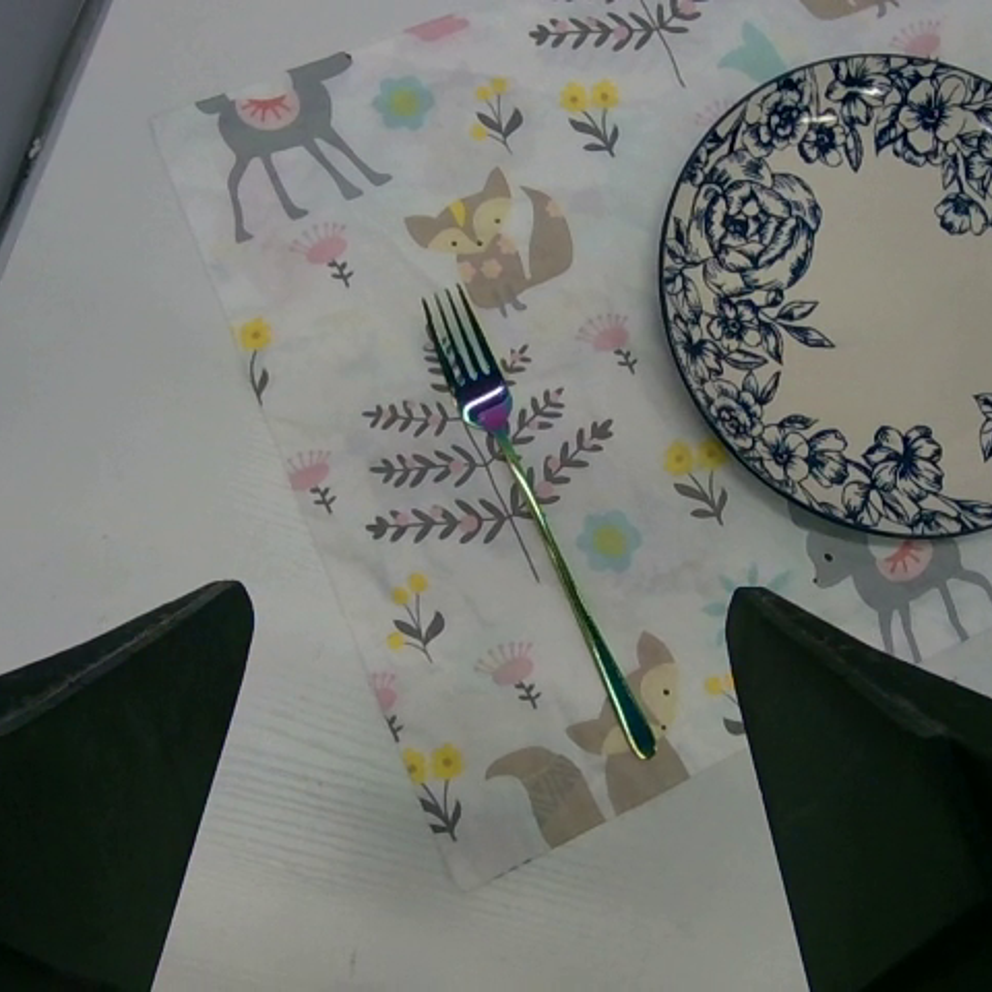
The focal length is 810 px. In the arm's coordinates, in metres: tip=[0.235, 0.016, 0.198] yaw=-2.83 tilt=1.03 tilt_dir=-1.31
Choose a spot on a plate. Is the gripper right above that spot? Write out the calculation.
Plate: pixel (902, 280)
Spot straight below the gripper: (462, 612)
Offset right in the picture ≈ 0.194 m
Offset up in the picture ≈ 0.150 m
Picture right, in the arm's axes = (cos(yaw), sin(yaw)) = (cos(-2.83), sin(-2.83)) = (-0.952, -0.307)
Picture up, in the arm's axes = (-sin(yaw), cos(yaw)) = (0.307, -0.952)
Move = offset right × picture right + offset up × picture up = 0.194 × (-0.952, -0.307) + 0.150 × (0.307, -0.952) = (-0.139, -0.202) m
New position = tip + move = (0.235, 0.016) + (-0.139, -0.202) = (0.096, -0.186) m
Distance to move = √((-0.139)² + (-0.202)²) = 0.245 m
Lined up (within 0.02 m)? 0.245 ≥ 0.02, so no
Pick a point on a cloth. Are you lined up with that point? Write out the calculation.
Cloth: pixel (497, 153)
Spot straight below the gripper: (462, 612)
Offset right in the picture ≈ 0.011 m
Offset up in the picture ≈ 0.201 m
Picture right, in the arm's axes = (cos(yaw), sin(yaw)) = (cos(-2.83), sin(-2.83)) = (-0.952, -0.307)
Picture up, in the arm's axes = (-sin(yaw), cos(yaw)) = (0.307, -0.952)
Move = offset right × picture right + offset up × picture up = 0.011 × (-0.952, -0.307) + 0.201 × (0.307, -0.952) = (0.051, -0.195) m
New position = tip + move = (0.235, 0.016) + (0.051, -0.195) = (0.286, -0.179) m
Distance to move = √(0.051² + (-0.195)²) = 0.202 m
Lined up (within 0.02 m)? 0.202 ≥ 0.02, so no
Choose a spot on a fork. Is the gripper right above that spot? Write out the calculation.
Fork: pixel (470, 366)
Spot straight below the gripper: (462, 612)
Offset right in the picture ≈ 0.002 m
Offset up in the picture ≈ 0.103 m
Picture right, in the arm's axes = (cos(yaw), sin(yaw)) = (cos(-2.83), sin(-2.83)) = (-0.952, -0.307)
Picture up, in the arm's axes = (-sin(yaw), cos(yaw)) = (0.307, -0.952)
Move = offset right × picture right + offset up × picture up = 0.002 × (-0.952, -0.307) + 0.103 × (0.307, -0.952) = (0.030, -0.099) m
New position = tip + move = (0.235, 0.016) + (0.030, -0.099) = (0.265, -0.083) m
Distance to move = √(0.030² + (-0.099)²) = 0.103 m
Lined up (within 0.02 m)? 0.103 ≥ 0.02, so no
